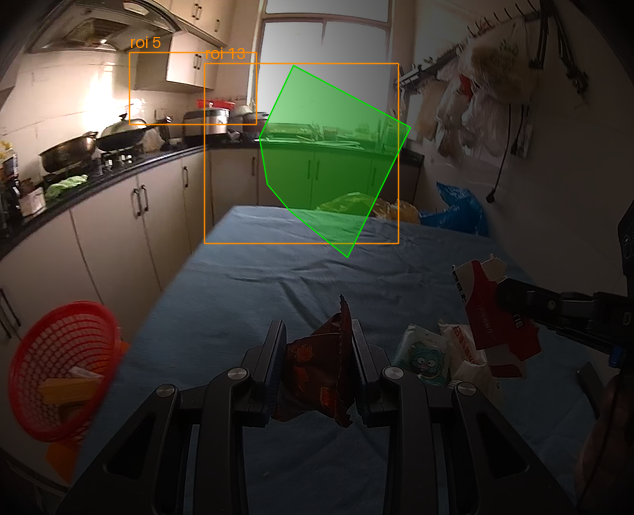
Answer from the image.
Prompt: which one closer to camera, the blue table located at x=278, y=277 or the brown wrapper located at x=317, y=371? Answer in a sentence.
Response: Between the blue table located at x=278, y=277 and the brown wrapper located at x=317, y=371, the one more in the foreground is the brown wrapper.

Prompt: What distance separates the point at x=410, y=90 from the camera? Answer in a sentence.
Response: The range from the camera to the point at x=410, y=90 is 1384 millimetres.

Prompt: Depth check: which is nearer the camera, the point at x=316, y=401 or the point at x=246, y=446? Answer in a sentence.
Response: Of the point at x=316, y=401 and the point at x=246, y=446, the shallower in depth is the point at x=316, y=401.

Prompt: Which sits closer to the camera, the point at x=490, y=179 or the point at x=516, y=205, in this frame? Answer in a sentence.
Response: Of the point at x=490, y=179 and the point at x=516, y=205, nearest the camera position is the point at x=516, y=205.

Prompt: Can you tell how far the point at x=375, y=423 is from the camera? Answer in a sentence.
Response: The z-distance from the camera to the point at x=375, y=423 is 66 millimetres.

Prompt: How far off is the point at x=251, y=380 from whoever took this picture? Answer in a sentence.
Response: The camera's distance to the point at x=251, y=380 comes out to 77 millimetres.

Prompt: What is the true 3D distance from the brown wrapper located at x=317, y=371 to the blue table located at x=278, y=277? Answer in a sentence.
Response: Going straight from the brown wrapper located at x=317, y=371 to the blue table located at x=278, y=277 covers 237 millimetres.

